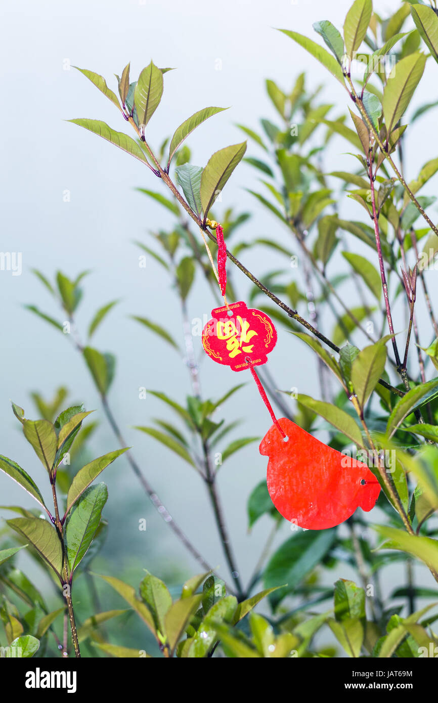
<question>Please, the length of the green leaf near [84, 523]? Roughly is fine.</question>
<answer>63 millimeters</answer>
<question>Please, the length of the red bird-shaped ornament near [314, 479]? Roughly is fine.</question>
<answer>83 millimeters</answer>
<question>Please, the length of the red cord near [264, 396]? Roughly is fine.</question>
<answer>60 millimeters</answer>
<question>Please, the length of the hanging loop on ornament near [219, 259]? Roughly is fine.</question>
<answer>64 millimeters</answer>
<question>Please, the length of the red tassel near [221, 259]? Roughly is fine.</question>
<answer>47 millimeters</answer>
